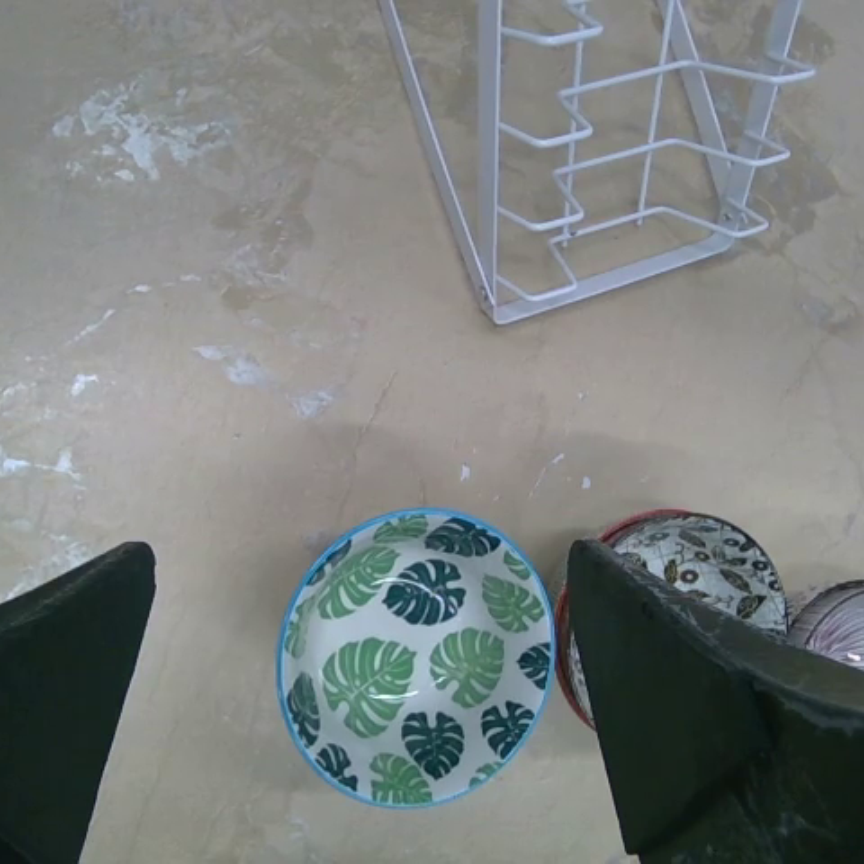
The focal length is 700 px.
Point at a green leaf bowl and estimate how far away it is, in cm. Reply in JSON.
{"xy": [418, 643], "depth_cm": 33.5}
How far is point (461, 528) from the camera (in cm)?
30.0
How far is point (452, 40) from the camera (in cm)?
36.2
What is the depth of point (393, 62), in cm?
35.5
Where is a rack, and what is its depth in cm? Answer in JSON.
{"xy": [735, 188], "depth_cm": 38.1}
